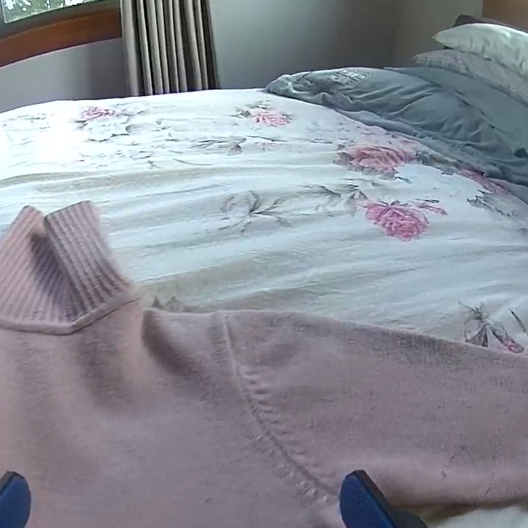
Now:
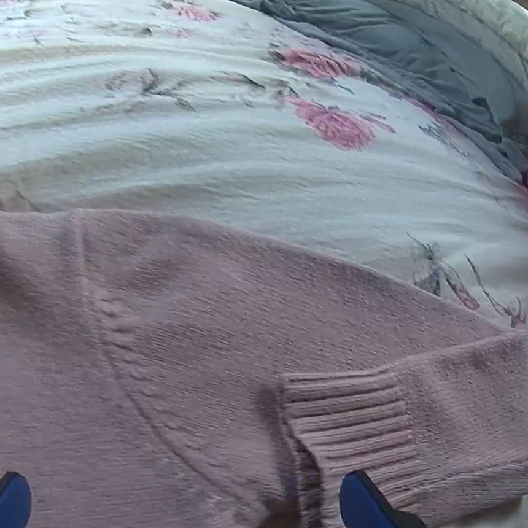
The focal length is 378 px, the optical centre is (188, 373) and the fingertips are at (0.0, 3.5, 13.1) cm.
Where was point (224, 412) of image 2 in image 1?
[331, 442]
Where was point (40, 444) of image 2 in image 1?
[205, 465]
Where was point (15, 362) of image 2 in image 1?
[186, 414]
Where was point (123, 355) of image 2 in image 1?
[262, 407]
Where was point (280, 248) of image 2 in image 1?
[363, 329]
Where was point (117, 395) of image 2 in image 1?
[259, 433]
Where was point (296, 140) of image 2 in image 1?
[368, 240]
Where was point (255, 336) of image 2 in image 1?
[349, 391]
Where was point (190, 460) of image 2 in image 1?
[308, 472]
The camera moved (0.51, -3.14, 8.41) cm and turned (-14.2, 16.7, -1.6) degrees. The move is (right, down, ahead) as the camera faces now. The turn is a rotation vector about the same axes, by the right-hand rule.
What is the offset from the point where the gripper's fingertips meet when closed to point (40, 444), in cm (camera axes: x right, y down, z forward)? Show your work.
Match in image 1: (205, 465)
Lens distortion: noticeable, but triangulation still works here
With the camera's turn undone = (205, 465) rotated by (14.2, -16.7, 1.6) degrees = (92, 369)
Shift in y = 369 - 444 = -75 px
Pixels from centre = 369 - 373 = -4 px
Depth = (focal length * move down - pixels from centre * move ahead) / shift = (378 * (-3.14) - (-4) * 8.41) / (-75) = (-1186.92 - (-33.64)) / (-75) = -1153.28 / (-75) = 15.4 cm
Right of the camera: about -6.5 cm
Down from the camera: about 3.1 cm
Offset = (right, down, depth) - fingertips = (-6.5, 3.1, 15.4) - (0.0, 3.5, 13.1) = (-6.5, -0.4, 2.3) cm
If I closed now, would that point be between the fingertips? no
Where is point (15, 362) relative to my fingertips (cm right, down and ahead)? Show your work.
Match in image 1: (186, 414)
Lens distortion: too large to triangulate
Estimated depth: about 15.9 cm
Right of the camera: about -7.9 cm
Down from the camera: about -0.5 cm
Offset = (right, down, depth) - fingertips = (-7.9, -0.5, 15.9) - (0.0, 3.5, 13.1) = (-7.9, -4.0, 2.8) cm
If I closed now, would that point be between the fingertips? no
